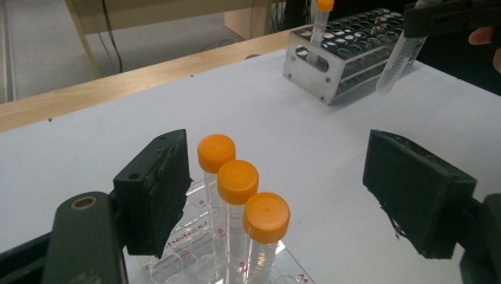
Quick one: is the orange cap @ <266, 212> under 4.6 centimeters wide? Write 1 for yes and 0 for no.
1
What depth would a depth sensor at the camera report for the orange cap @ <266, 212>? Answer in centimetres.
11
